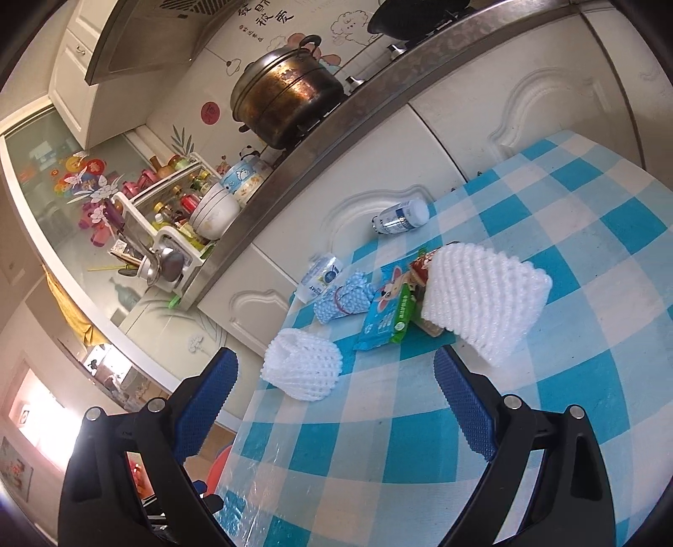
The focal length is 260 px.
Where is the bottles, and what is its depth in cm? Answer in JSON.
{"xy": [321, 273], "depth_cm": 43.7}
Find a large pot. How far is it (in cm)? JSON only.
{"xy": [286, 97], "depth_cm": 45.9}
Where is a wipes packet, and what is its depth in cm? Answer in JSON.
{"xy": [382, 315], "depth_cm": 26.6}
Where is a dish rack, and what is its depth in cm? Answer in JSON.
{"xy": [168, 231], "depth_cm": 56.6}
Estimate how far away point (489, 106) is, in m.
0.269
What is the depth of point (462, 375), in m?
0.084
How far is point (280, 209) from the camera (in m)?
0.466
